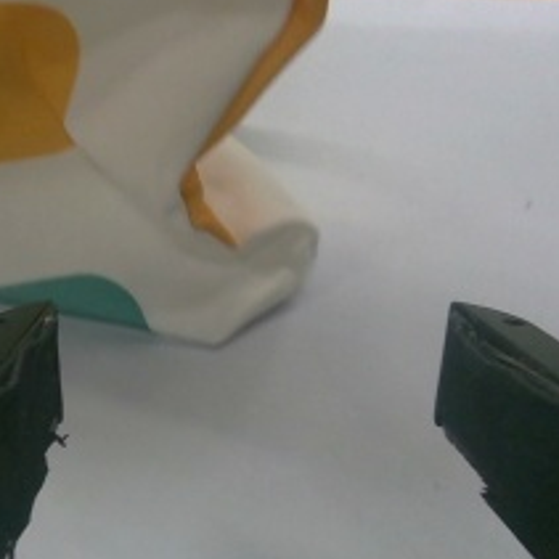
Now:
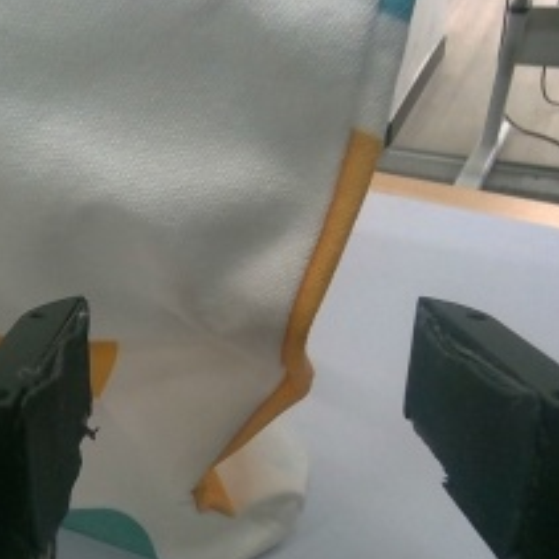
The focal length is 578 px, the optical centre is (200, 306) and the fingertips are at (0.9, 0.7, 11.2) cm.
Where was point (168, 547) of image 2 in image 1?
[158, 308]
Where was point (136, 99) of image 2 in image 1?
out of view
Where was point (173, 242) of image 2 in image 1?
out of view
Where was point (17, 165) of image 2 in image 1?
out of view
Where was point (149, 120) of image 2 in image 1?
out of view
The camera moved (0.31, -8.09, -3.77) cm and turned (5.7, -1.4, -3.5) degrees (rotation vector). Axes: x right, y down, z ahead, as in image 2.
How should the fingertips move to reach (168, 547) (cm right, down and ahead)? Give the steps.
Match in image 1: (158, 308)
Lens distortion: small
Without the rotation = (158, 308) rotated by (-5.7, 1.4, 3.5) degrees = (170, 363)
Parallax in y = 363 − 547 = -184 px
Pixels from centre = 363 − 306 = 57 px
Depth = (focal length × move down − pixels from centre × move ahead) ÷ parallax = (578 × (-8.09) − 57 × (-3.77)) ÷ (-184) = (-4676.02 − (-214.89)) ÷ (-184) = -4461.13 ÷ (-184) = 24.2 cm
Right of the camera = (x − centre x) × depth ÷ focal length = (168 − 200) × 24.2 ÷ 578 = -1.3 cm
Down from the camera = (y − centre y) × depth ÷ focal length = (547 − 306) × 24.2 ÷ 578 = 10.1 cm
From the fingertips = (right, down, depth) − fingertips = (-1.3, 10.1, 24.2) − (0.9, 0.7, 11.2) = (-2.2, 9.4, 13.0) cm
Would the fingertips close on that exact spot? no
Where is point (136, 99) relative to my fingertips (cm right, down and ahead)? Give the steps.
Match in image 1: out of view, so can't triangulate
Depth ≈ 13.2 cm
Right of the camera = (x − centre x) × depth ÷ focal length = (136 − 200) × 13.2 ÷ 578 = -1.5 cm
Down from the camera = (y − centre y) × depth ÷ focal length = (99 − 306) × 13.2 ÷ 578 = -4.7 cm
From the fingertips = (right, down, depth) − fingertips = (-1.5, -4.7, 13.2) − (0.9, 0.7, 11.2) = (-2.4, -5.4, 2.0) cm
Would the fingertips close on that exact spot? no
